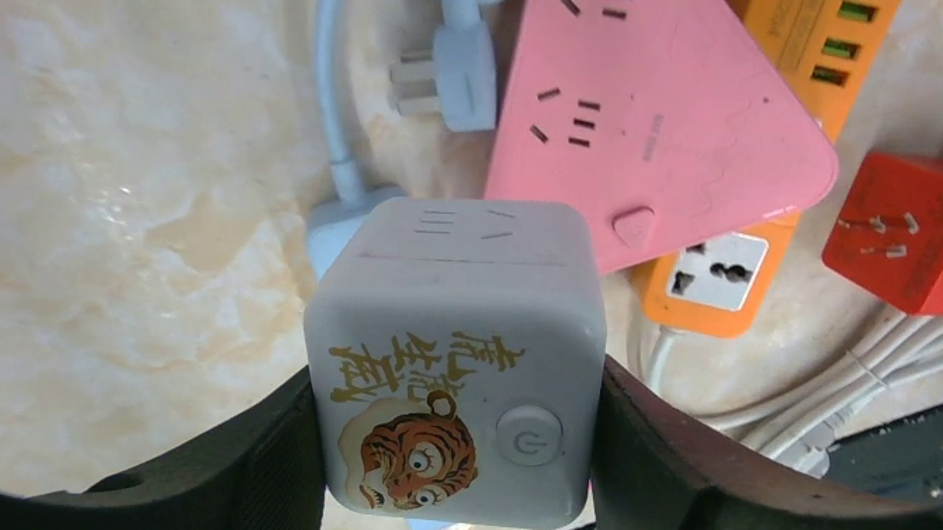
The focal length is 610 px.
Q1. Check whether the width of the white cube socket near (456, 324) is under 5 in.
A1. yes

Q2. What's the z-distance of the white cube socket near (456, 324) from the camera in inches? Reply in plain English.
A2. Around 4.3 in.

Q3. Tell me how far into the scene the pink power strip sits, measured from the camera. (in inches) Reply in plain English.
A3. Roughly 8.1 in from the viewpoint.

